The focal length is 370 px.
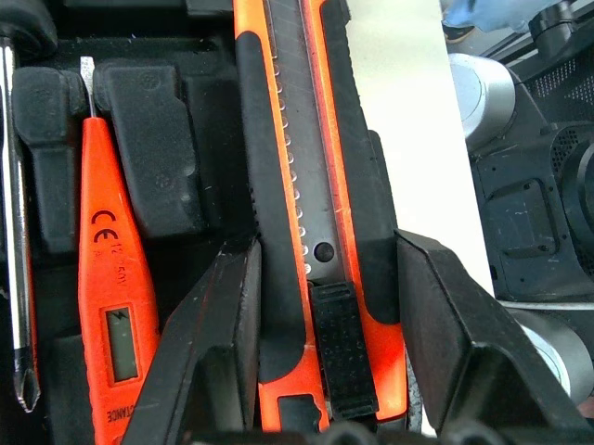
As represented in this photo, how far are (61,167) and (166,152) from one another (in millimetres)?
26

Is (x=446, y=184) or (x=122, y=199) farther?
(x=446, y=184)

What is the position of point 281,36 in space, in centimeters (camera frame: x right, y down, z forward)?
(-0.4, -5.6, 10.8)

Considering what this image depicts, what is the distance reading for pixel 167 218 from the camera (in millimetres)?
94

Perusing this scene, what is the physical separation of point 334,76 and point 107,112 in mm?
64

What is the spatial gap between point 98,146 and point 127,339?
0.164 ft

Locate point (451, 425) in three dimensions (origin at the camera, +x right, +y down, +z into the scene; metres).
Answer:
(0.029, 0.037, 0.066)

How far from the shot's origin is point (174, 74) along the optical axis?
0.101 metres

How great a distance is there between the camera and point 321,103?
105 mm

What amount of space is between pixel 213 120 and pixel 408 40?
97 mm

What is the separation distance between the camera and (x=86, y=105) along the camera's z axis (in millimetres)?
97

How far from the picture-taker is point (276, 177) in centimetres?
9.9

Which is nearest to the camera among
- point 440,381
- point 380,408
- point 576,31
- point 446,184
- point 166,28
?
point 440,381

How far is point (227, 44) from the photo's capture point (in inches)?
4.57

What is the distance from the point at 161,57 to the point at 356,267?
88 mm

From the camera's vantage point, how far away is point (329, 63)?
0.107 m

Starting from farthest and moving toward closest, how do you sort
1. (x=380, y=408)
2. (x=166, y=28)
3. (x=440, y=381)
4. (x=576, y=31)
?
1. (x=576, y=31)
2. (x=166, y=28)
3. (x=380, y=408)
4. (x=440, y=381)

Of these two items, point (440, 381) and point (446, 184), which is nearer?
point (440, 381)

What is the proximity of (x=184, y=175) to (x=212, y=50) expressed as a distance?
47 mm

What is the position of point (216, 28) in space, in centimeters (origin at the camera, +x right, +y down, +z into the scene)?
(-2.5, -6.2, 11.5)

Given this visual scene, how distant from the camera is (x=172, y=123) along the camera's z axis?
0.322 feet

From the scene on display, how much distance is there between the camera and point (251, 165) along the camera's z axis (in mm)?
100

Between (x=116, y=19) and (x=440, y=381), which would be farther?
(x=116, y=19)
